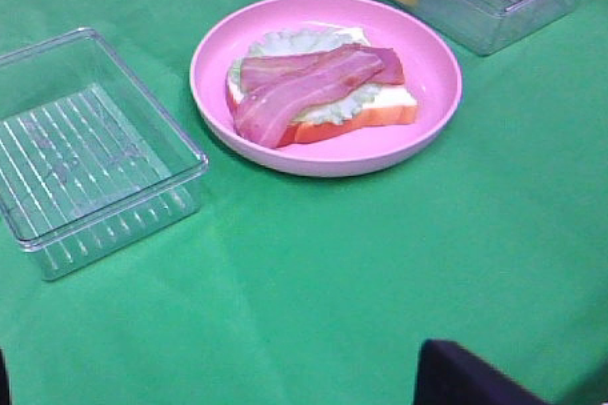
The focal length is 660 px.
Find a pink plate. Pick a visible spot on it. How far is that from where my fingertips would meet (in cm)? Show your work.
Where the fingertips would meet: at (208, 390), depth: about 12.1 cm
Pink plate: at (432, 73), depth: about 53.4 cm
Ahead = object depth - fingertip depth = 53.4 - 12.1 = 41.3 cm
Right of the fingertips: about 18.0 cm
Down from the fingertips: about -14.8 cm
Distance = sqrt(ahead^2 + right^2 + down^2) = sqrt(41.3^2 + 18.0^2 + (-14.8)^2) = 47.4 cm
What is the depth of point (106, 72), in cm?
54.4
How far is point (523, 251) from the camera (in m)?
0.440
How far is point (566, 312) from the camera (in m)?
0.409
